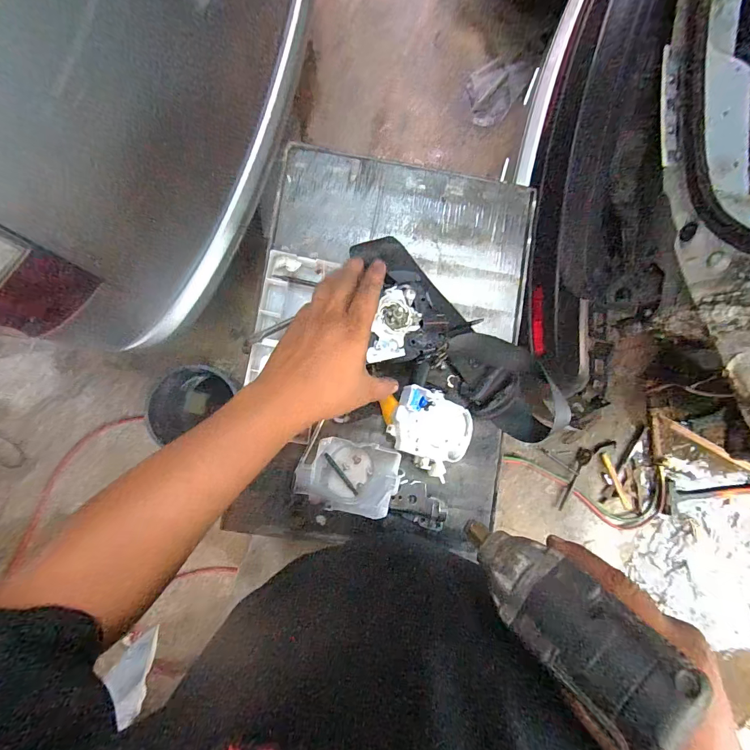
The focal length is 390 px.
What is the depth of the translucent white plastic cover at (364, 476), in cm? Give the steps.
Opposite edges: (297, 465), (398, 486)
True span ≈ 12.2 cm
Span in the image = √((398 − 297)² + (486 − 465)²) = 103 px
Depth = focal length × true span / span in the image = 390 × 12.2 / 103 = 46.2 cm
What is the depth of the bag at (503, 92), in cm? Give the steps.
Opposite edges: (528, 61), (473, 124)
True span ≈ 32.6 cm
Span in the image = √((528 − 473)² + (124 − 61)²) = 84 px
Depth = focal length × true span / span in the image = 390 × 32.6 / 84 = 151.4 cm
